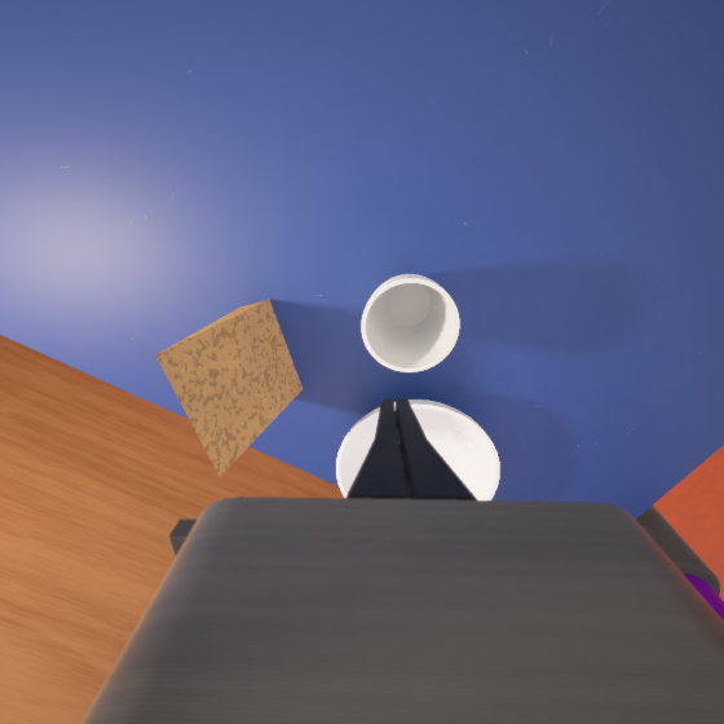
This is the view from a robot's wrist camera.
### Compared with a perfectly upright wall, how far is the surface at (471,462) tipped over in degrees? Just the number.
48

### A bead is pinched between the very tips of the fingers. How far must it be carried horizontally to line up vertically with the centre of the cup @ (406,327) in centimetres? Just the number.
1.9

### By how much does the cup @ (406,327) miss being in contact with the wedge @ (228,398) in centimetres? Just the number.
8.4

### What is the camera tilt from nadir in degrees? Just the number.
23

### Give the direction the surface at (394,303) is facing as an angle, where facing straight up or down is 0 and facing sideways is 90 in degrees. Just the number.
0

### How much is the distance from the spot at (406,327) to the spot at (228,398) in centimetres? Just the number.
13.7

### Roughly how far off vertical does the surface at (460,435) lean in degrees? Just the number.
55

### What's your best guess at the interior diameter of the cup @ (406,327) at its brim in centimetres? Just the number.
5.2

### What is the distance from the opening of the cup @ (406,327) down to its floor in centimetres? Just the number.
6.0

